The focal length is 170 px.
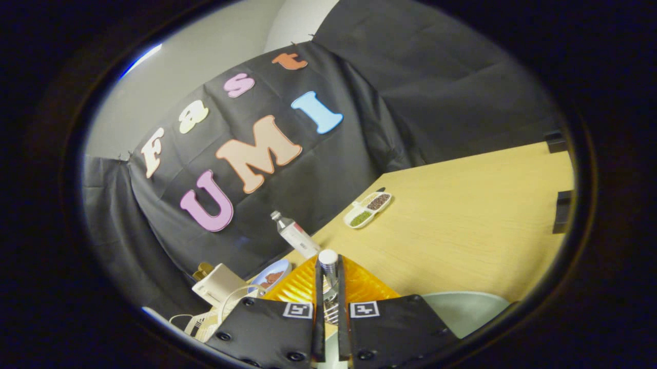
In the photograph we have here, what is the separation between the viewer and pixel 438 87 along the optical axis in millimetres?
514

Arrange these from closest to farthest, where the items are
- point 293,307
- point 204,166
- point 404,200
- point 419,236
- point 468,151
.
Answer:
1. point 293,307
2. point 419,236
3. point 404,200
4. point 468,151
5. point 204,166

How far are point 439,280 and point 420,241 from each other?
0.348 feet

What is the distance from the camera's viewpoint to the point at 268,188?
2.596 feet

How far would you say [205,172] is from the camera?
72.4cm

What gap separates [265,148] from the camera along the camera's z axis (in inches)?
31.01

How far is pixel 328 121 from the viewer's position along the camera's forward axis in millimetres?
825

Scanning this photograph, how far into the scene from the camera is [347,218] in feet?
1.850

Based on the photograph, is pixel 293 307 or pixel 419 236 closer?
pixel 293 307

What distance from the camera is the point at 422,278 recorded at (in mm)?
180

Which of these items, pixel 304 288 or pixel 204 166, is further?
pixel 204 166

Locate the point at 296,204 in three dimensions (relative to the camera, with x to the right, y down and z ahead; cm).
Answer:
(-17.8, 7.6, 81.8)

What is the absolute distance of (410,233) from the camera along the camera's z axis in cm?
29.4

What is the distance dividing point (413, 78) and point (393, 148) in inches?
18.57

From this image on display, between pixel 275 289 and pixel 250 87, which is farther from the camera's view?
pixel 250 87

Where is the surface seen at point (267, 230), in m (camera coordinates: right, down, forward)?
(-0.332, 0.230, 0.799)

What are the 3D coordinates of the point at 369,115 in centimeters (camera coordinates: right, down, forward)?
(20.6, -48.5, 83.3)

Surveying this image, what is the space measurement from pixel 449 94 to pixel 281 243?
1.194m

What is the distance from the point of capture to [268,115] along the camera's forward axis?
31.02 inches

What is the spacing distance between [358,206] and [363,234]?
0.177 m

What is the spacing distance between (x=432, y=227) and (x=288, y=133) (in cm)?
80.2

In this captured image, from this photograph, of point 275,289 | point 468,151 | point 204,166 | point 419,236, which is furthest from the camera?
point 204,166

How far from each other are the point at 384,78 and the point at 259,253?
132.4 cm
